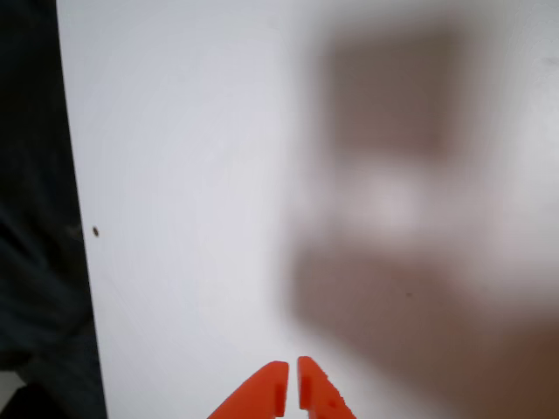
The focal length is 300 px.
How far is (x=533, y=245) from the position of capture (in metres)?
0.09

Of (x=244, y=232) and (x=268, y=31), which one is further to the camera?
(x=244, y=232)

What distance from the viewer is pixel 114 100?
192 millimetres

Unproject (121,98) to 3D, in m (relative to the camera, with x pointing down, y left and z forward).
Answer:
(-0.071, 0.096, 0.187)

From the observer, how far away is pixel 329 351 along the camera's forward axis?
151 millimetres

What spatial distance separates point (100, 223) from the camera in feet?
0.82

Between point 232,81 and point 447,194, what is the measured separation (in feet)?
0.33

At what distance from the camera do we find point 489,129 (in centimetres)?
9.3

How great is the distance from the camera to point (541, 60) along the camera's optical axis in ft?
0.27

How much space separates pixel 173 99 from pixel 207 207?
0.06 meters

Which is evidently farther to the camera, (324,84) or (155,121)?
(155,121)

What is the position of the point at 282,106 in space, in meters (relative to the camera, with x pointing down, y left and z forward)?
(-0.046, -0.002, 0.129)

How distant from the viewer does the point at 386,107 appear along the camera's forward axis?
4.19 inches

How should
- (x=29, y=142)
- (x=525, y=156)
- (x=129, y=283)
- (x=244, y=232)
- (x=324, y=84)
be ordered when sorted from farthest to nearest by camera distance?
(x=29, y=142) → (x=129, y=283) → (x=244, y=232) → (x=324, y=84) → (x=525, y=156)

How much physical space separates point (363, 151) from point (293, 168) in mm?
32

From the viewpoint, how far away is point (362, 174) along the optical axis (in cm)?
11.7

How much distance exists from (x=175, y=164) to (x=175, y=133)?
0.02 metres

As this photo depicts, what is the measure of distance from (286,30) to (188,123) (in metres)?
0.07

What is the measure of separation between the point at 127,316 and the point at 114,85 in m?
0.19

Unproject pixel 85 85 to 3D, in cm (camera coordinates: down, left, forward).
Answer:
(-8.8, 13.1, 20.6)

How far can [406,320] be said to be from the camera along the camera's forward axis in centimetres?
12.3

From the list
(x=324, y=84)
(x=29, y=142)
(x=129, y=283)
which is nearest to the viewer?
(x=324, y=84)

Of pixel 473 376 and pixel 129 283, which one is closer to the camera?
pixel 473 376
